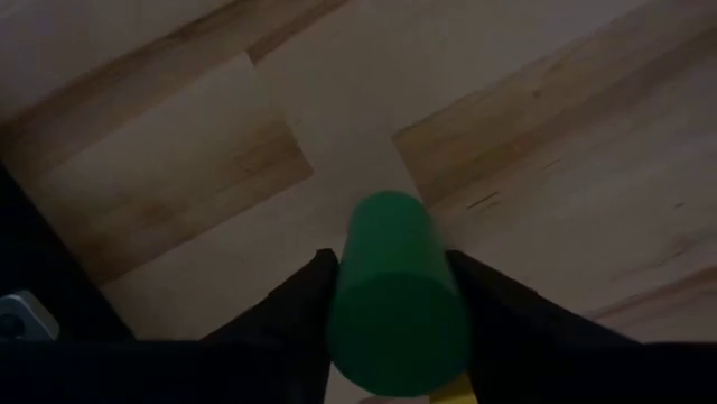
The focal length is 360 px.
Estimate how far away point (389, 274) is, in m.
0.071
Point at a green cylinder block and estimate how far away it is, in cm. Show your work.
Position in the image: (397, 330)
Endpoints: (335, 294), (458, 294)
Span in the image = 458 - 335 = 123 px
Real span ≈ 2.5 cm
Depth = focal length · real span / span in the image = 360 · 2.5 / 123 = 7.3 cm
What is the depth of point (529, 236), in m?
0.126
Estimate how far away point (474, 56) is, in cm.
11.0
